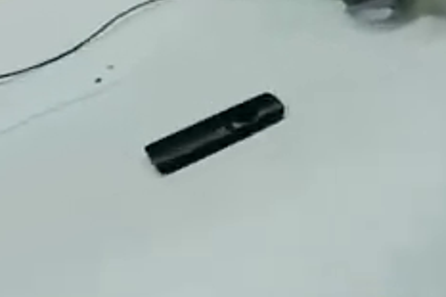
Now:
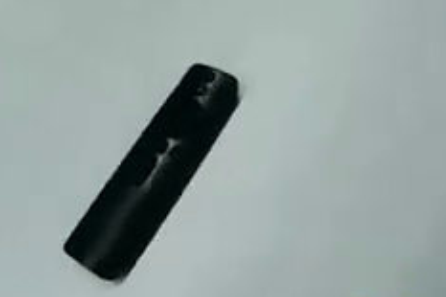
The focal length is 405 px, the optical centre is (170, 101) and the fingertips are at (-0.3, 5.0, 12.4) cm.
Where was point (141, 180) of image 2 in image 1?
[207, 134]
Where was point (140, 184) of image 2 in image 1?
[206, 136]
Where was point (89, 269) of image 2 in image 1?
[153, 163]
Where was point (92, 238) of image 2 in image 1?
[163, 150]
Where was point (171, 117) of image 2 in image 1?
[239, 112]
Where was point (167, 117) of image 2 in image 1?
[237, 111]
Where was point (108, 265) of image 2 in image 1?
[164, 164]
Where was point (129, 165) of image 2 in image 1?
[204, 124]
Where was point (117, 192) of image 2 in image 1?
[191, 134]
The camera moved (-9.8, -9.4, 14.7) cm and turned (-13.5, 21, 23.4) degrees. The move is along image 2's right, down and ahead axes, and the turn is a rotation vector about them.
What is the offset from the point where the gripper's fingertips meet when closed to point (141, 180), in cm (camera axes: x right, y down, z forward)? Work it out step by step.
Match in image 1: (207, 134)
Lens distortion: small
Corrected for the turn = (207, 134) rotated by (13.5, -21, -23.4) degrees = (49, 52)
Disparity in y = 52 − 180 = -128 px
Pixels from centre = 52 − 101 = -49 px
Depth = (focal length × move down − pixels from centre × move ahead) / disparity = (405 × (-9.4) − (-49) × 14.7) / (-128) = (-3807 − (-720.3)) / (-128) = -3086.7 / (-128) = 24.1 cm
Right of the camera = (x − centre x) × depth / focal length = (141 − 170) × 24.1 / 405 = -1.7 cm
Down from the camera = (y − centre y) × depth / focal length = (180 − 101) × 24.1 / 405 = 4.7 cm
From the fingertips = (right, down, depth) − fingertips = (-1.7, 4.7, 24.1) − (-0.3, 5.0, 12.4) = (-1.4, -0.3, 11.7) cm
Would the fingertips close on that exact spot? no
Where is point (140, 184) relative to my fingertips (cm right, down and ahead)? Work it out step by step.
Match in image 1: (206, 136)
Lens distortion: small
Corrected for the turn = (206, 136) rotated by (13.5, -21, -23.4) degrees = (49, 55)
Disparity in y = 55 − 184 = -129 px
Pixels from centre = 55 − 101 = -46 px
Depth = (focal length × move down − pixels from centre × move ahead) / disparity = (405 × (-9.4) − (-46) × 14.7) / (-129) = (-3807 − (-676.2)) / (-129) = -3130.8 / (-129) = 24.3 cm
Right of the camera = (x − centre x) × depth / focal length = (140 − 170) × 24.3 / 405 = -1.8 cm
Down from the camera = (y − centre y) × depth / focal length = (184 − 101) × 24.3 / 405 = 5.0 cm
From the fingertips = (right, down, depth) − fingertips = (-1.8, 5.0, 24.3) − (-0.3, 5.0, 12.4) = (-1.5, 0.0, 11.9) cm
Would the fingertips close on that exact spot? no
